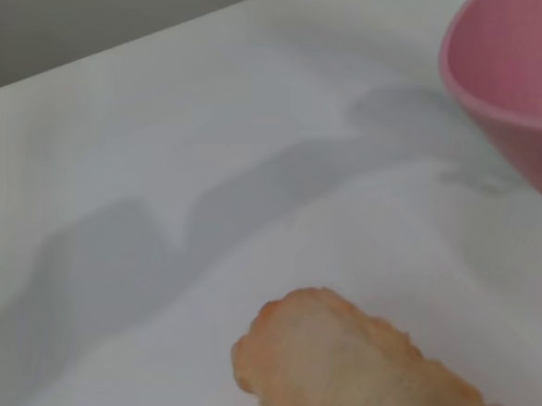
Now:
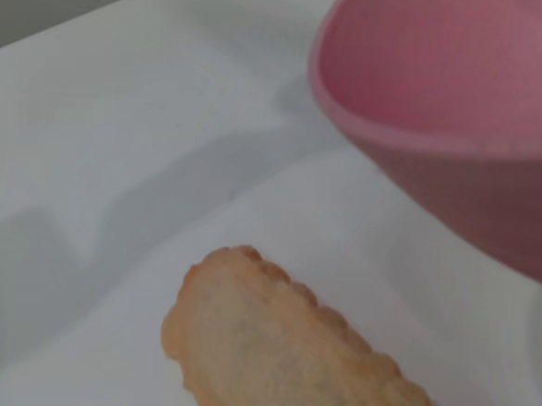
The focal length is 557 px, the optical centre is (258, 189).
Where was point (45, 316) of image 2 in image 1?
[120, 325]
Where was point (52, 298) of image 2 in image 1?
[126, 308]
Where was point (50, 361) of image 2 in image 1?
[123, 367]
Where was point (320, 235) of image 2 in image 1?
[379, 272]
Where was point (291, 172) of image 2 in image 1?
[353, 206]
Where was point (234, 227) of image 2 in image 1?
[297, 256]
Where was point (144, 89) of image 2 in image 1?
[216, 112]
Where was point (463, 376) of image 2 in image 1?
out of view
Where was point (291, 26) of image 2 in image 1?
[359, 59]
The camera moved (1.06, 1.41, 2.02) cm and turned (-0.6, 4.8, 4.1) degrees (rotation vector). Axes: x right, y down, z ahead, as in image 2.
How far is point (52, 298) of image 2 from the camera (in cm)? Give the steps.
In image 1: (126, 308)
Lens distortion: small
Corrected for the turn = (126, 308) rotated by (0.6, -4.8, -4.1) degrees = (85, 316)
Shift in x = 85 - 52 = 33 px
Pixels from centre = 85 - 258 = -173 px
Depth = (focal length · move right - pixels from centre · move ahead) / shift = (557 · 1.06 - (-173) · 2.02) / 33 = (590.42 - (-349.46)) / 33 = 939.88 / 33 = 28.5 cm
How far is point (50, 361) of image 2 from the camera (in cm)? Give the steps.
In image 1: (123, 367)
Lens distortion: small
Corrected for the turn = (123, 367) rotated by (0.6, -4.8, -4.1) degrees = (86, 376)
Shift in x = 86 - 50 = 36 px
Pixels from centre = 86 - 258 = -172 px
Depth = (focal length · move right - pixels from centre · move ahead) / shift = (557 · 1.06 - (-172) · 2.02) / 36 = (590.42 - (-347.44)) / 36 = 937.86 / 36 = 26.1 cm
